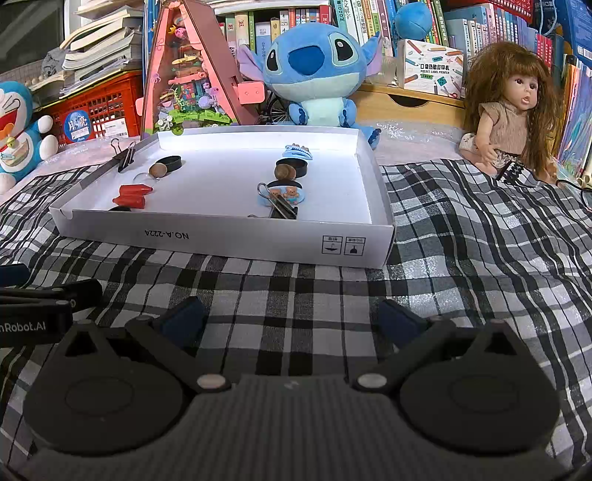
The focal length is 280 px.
Query: Is it the binder clip near [283, 211] or the doll near [510, 111] that's farther from the camera?
[a] the binder clip [b] the doll
Result: [b] the doll
Query: Which has the lower depth value, the shallow white box near [229, 236] or the brown ball near [162, 166]?
[a] the brown ball [b] the shallow white box
Result: [b] the shallow white box
Query: Guess how far the blue hair clip near [298, 151] is from the lens.
[a] 325 mm [b] 542 mm
Result: [a] 325 mm
Query: What is the true 3D distance from the checked cloth near [481, 240] to the binder clip near [283, 211]?
[a] 119 mm [b] 173 mm
Result: [b] 173 mm
Query: How distant is the blue hair clip near [298, 151] from the doll near [510, 111]?
[a] 355 mm [b] 737 mm
Result: [a] 355 mm
Query: Can you tell how far the spot at [468, 50] is from the camera?
[a] 346 mm [b] 530 mm
Result: [a] 346 mm
Query: checking depth order, the spot at [120, 252] or the spot at [473, 151] nearer the camera?
[a] the spot at [473, 151] [b] the spot at [120, 252]
Result: [b] the spot at [120, 252]
